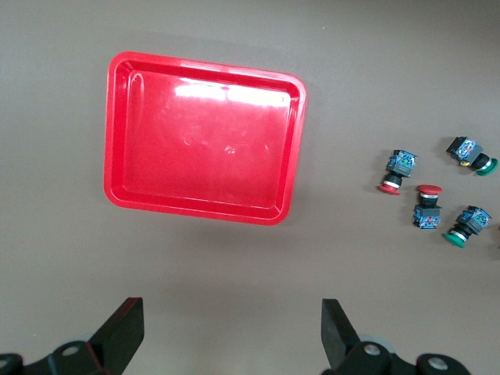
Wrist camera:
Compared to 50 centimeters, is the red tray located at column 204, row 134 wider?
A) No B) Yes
A)

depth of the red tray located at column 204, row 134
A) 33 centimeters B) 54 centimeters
B)

